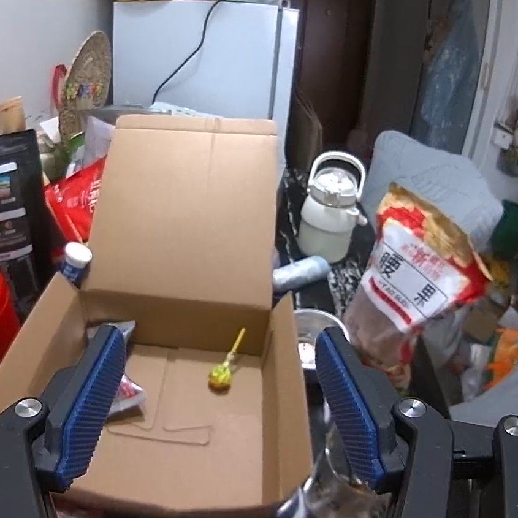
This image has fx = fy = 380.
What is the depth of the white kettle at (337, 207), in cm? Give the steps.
Real size: about 9.3 cm
Endpoints: (305, 200), (358, 212)
Size in the image = sqrt((358 - 305)^2 + (212 - 200)^2) = 54 px
Depth = focal length * real size / size in the image = 380 * 9.3 / 54 = 65.4 cm
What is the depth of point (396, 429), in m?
0.074
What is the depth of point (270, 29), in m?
0.898
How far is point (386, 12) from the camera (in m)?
2.937
